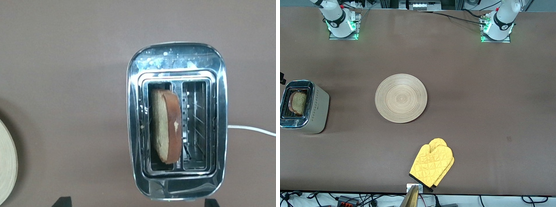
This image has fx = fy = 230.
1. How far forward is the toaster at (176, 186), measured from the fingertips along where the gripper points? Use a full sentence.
Projected onto the approach axis, the distance from the fingertips to the toaster at (176, 186) comes to 0.190 meters.
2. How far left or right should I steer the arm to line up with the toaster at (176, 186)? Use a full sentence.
Relative to the jaws, the side-to-side position of the toaster at (176, 186) is 0.046 meters to the right.
